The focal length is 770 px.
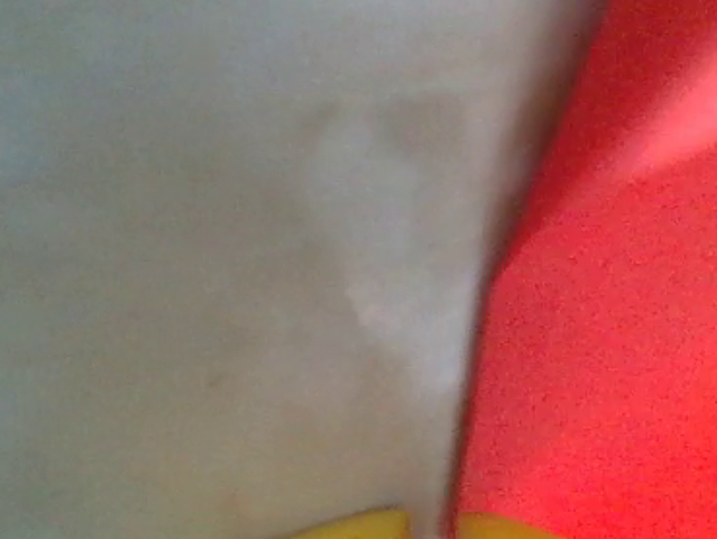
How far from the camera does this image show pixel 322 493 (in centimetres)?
8.4

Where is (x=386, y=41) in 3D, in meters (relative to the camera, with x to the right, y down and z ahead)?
(0.002, -0.019, 0.065)

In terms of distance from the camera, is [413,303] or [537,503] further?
[537,503]

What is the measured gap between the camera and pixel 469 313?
84mm

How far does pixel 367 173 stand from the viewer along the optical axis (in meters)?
0.069

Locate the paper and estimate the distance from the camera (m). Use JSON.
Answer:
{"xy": [688, 284], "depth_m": 0.105}

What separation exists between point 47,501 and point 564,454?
0.067m

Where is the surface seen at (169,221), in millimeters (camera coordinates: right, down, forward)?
(-15, -4, 62)

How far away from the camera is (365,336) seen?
7.7 centimetres

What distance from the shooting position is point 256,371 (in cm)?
7.2

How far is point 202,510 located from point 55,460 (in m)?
0.017

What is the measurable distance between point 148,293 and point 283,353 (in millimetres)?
15

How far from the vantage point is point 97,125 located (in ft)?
0.183

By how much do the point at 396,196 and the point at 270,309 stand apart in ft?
0.052

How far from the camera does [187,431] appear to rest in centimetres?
7.1

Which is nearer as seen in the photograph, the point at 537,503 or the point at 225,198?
the point at 225,198

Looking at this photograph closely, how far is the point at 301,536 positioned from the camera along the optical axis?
83mm
